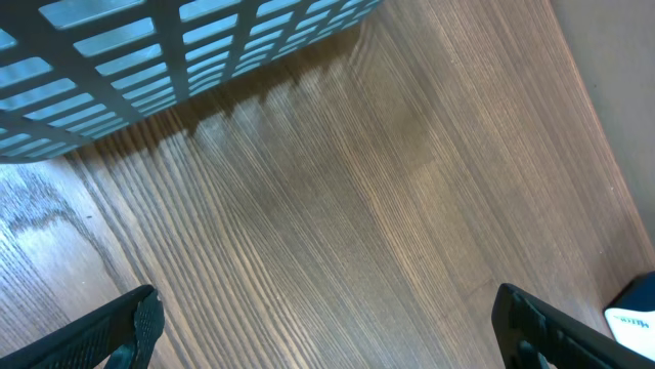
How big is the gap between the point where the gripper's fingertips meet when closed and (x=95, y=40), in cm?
12.2

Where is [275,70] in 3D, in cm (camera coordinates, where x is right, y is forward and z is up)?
(-5.2, 32.8, 11.4)

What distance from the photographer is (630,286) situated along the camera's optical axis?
47.3cm

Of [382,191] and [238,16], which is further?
[382,191]

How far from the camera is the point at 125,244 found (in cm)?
28.0

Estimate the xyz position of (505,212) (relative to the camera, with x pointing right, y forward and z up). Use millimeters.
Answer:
(220, 412, -34)

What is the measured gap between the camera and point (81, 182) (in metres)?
0.272

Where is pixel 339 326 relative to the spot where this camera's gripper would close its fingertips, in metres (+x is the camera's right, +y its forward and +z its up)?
(0.012, 0.241, -0.109)

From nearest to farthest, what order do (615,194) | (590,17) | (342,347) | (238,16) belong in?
(238,16) < (342,347) < (590,17) < (615,194)

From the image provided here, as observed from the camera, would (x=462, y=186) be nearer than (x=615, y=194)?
Yes

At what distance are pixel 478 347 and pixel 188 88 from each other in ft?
1.347

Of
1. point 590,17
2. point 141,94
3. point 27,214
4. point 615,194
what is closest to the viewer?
point 141,94

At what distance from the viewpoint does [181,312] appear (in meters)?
0.291

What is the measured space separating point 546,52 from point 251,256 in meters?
0.464

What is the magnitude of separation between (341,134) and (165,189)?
176mm

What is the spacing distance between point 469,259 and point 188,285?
1.004 feet

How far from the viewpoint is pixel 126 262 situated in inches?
10.99

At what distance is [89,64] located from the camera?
132mm

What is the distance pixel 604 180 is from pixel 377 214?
367 mm

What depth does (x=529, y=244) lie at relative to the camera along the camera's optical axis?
42.2cm

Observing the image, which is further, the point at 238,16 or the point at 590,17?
the point at 590,17

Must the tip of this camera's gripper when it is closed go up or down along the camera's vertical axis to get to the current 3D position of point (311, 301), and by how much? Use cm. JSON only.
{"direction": "down", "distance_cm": 8.1}

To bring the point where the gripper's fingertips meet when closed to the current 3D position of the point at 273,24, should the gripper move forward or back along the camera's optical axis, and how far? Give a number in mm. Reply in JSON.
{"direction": "forward", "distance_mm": 93}

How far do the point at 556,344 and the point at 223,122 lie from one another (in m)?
0.296

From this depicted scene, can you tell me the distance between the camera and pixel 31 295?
258 millimetres

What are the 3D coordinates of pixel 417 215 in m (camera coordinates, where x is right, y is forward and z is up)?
(0.099, 0.371, -0.034)

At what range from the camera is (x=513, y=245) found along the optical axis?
0.414 metres
